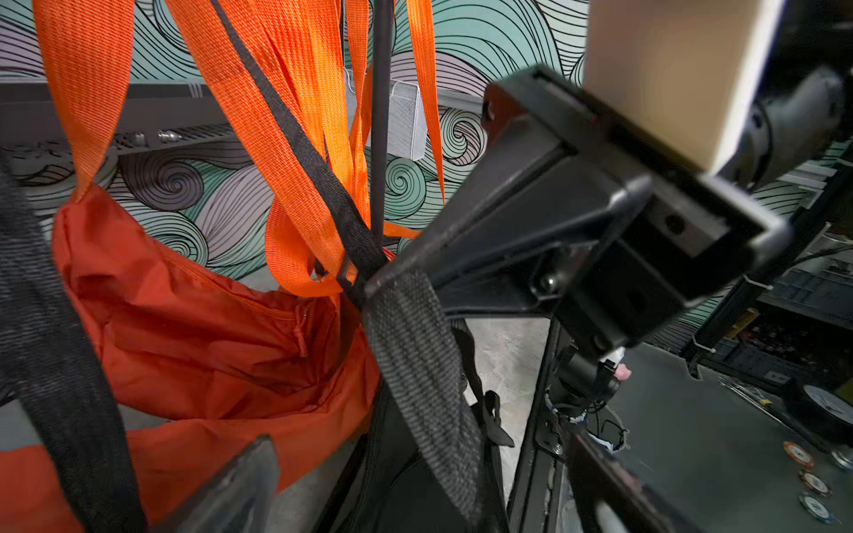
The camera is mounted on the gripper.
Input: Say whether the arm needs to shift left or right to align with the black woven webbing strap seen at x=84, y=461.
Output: left
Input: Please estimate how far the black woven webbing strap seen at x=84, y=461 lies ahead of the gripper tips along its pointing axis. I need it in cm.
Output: approximately 2.4 cm
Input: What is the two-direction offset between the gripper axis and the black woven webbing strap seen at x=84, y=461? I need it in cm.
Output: 15.7 cm to the left, then 4.8 cm down
